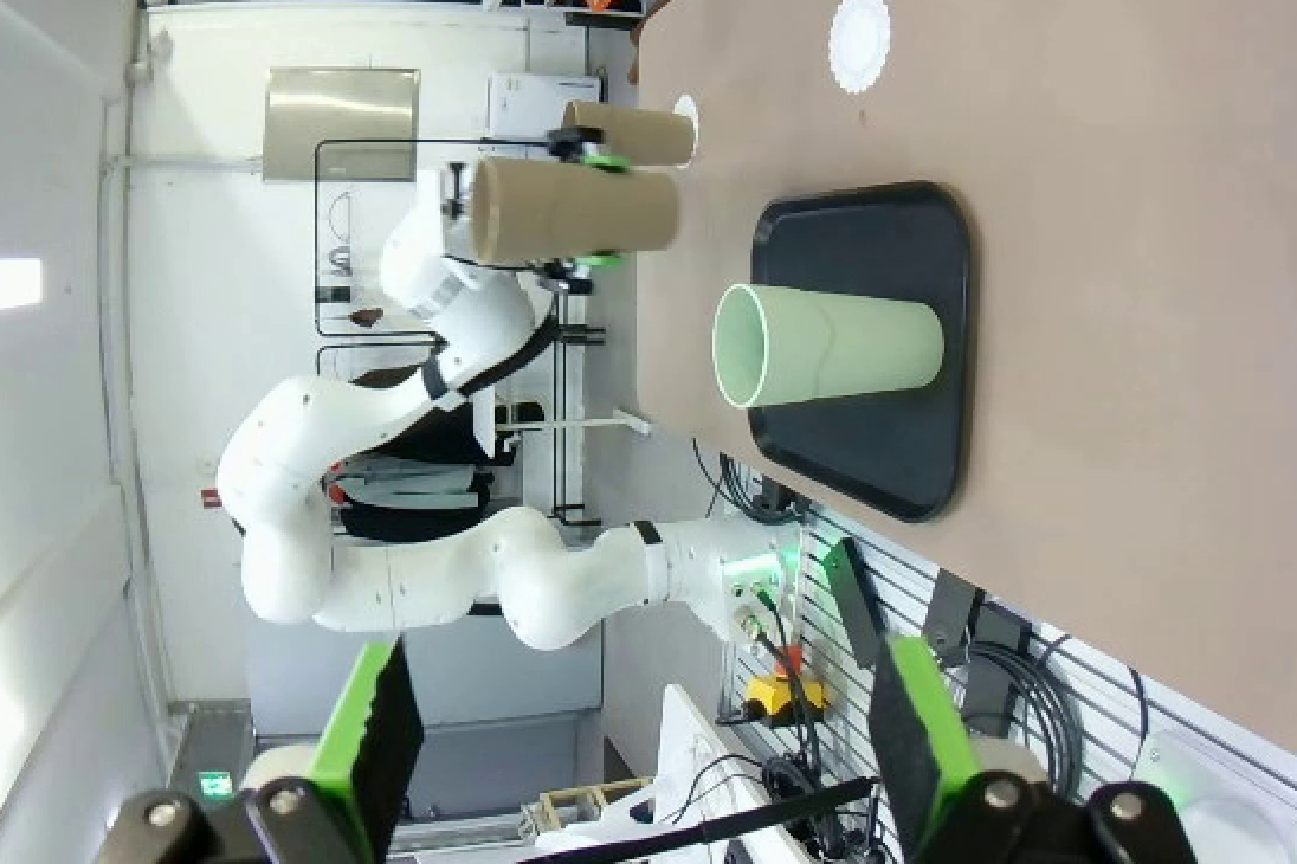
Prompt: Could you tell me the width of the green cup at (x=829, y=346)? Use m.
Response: 0.074

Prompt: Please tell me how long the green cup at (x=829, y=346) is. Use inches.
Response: 6.9

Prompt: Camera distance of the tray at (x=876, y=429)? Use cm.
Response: 69.6

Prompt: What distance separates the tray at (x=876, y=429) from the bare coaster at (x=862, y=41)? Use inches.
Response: 13.4

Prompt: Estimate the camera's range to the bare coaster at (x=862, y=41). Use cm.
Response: 66.8

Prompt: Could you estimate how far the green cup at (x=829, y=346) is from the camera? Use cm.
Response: 56.3

